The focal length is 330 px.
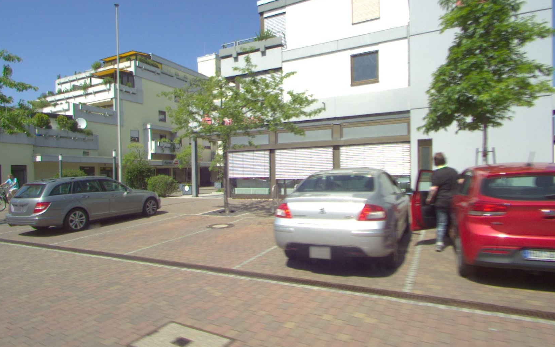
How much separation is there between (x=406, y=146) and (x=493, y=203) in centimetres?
966

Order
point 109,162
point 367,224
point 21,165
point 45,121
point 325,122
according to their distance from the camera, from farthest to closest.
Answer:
point 109,162
point 45,121
point 21,165
point 325,122
point 367,224

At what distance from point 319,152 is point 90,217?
9416mm

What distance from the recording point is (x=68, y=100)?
121ft

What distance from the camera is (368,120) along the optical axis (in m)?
14.1

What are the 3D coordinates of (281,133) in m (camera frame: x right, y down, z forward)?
(0.20, -1.83, 15.92)

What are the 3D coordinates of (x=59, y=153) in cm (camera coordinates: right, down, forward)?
(-1830, -165, 2700)

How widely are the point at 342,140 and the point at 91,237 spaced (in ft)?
33.8

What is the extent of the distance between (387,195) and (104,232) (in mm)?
7222

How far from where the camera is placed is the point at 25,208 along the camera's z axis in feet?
27.4

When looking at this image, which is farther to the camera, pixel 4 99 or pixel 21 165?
pixel 21 165

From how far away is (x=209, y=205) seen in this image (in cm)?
1407

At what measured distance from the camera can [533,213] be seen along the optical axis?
391cm

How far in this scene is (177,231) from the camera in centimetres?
851

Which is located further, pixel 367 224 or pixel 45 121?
pixel 45 121

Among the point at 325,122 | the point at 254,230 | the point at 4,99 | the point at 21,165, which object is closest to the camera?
the point at 254,230

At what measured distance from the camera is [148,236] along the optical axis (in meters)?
7.83

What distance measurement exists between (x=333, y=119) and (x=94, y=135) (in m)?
24.3

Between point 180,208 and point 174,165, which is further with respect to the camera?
point 174,165

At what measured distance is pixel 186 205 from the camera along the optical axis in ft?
46.5

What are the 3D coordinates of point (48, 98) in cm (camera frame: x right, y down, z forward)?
(-2723, -854, 3834)

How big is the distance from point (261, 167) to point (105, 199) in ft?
26.0

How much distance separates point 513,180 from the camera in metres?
4.26
